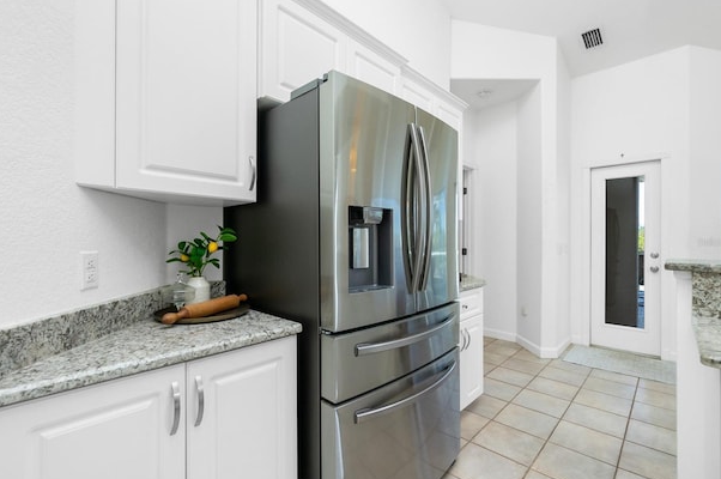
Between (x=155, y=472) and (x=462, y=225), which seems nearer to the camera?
(x=155, y=472)

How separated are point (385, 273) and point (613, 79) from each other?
4.32 metres

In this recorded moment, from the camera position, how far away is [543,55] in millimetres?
3766

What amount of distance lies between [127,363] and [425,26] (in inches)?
133

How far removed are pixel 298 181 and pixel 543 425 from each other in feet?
7.64

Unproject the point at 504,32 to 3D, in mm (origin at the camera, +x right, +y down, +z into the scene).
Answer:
(1545, -2213, 3762)

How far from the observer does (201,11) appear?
1.32 metres

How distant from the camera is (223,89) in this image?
1.39 metres

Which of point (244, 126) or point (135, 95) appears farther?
point (244, 126)

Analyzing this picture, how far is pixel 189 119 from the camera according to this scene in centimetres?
130

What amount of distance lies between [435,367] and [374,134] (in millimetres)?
1114

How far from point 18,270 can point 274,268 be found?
788mm

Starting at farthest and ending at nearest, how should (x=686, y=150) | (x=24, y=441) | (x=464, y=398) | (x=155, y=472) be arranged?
(x=686, y=150)
(x=464, y=398)
(x=155, y=472)
(x=24, y=441)

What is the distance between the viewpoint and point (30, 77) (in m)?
0.98

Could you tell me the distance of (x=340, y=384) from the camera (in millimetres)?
1254

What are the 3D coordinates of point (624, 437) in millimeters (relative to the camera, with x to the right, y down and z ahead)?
(1683, 1265, 2228)

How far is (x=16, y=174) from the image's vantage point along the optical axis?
36.9 inches

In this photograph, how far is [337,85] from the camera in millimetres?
1255

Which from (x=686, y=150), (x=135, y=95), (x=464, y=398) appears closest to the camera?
(x=135, y=95)

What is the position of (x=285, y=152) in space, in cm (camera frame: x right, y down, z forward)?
(-32, -36, 146)

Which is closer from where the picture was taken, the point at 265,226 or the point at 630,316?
the point at 265,226

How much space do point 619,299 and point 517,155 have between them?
2.04 metres

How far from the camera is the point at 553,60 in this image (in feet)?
12.3
